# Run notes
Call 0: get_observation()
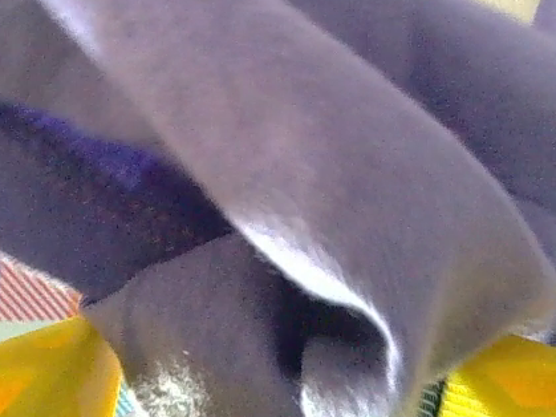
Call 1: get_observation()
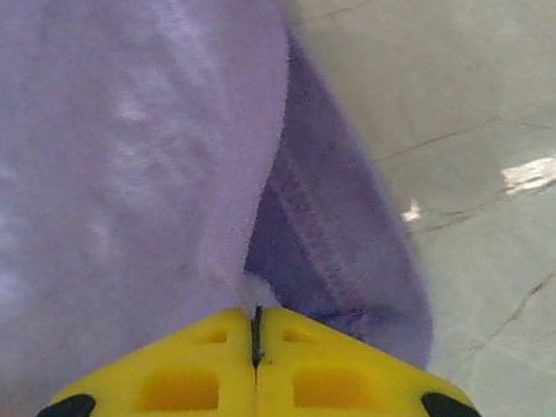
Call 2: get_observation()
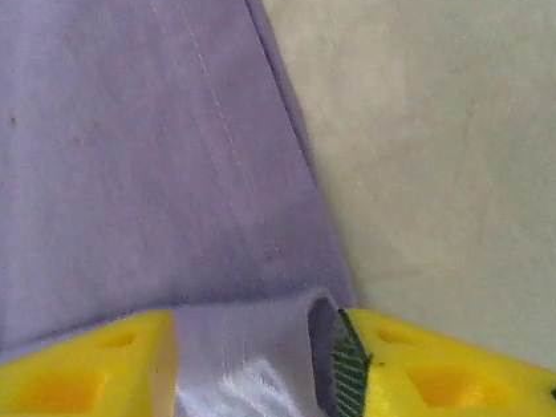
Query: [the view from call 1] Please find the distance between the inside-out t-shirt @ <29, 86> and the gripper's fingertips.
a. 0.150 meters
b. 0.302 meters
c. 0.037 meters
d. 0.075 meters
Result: d
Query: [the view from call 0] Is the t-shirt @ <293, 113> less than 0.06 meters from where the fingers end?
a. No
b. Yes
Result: b
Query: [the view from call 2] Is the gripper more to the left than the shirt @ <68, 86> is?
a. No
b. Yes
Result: a
